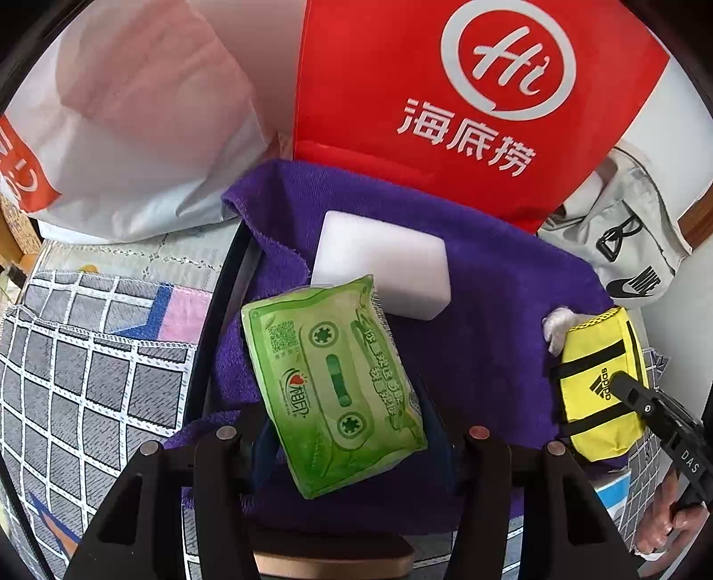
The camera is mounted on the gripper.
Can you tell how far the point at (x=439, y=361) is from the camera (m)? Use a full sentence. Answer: The estimated depth of the point at (x=439, y=361) from the camera is 0.17 m.
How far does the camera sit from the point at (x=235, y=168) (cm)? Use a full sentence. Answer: The z-distance from the camera to the point at (x=235, y=168) is 15 cm.
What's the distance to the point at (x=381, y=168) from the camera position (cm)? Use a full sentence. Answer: The point at (x=381, y=168) lies at roughly 17 cm from the camera.
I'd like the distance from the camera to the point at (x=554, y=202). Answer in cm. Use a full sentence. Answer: The point at (x=554, y=202) has a depth from the camera of 17 cm.
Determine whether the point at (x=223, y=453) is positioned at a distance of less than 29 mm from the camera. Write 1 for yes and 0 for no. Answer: 0
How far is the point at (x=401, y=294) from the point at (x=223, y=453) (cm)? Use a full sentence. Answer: The distance separating the point at (x=401, y=294) and the point at (x=223, y=453) is roughly 12 cm.
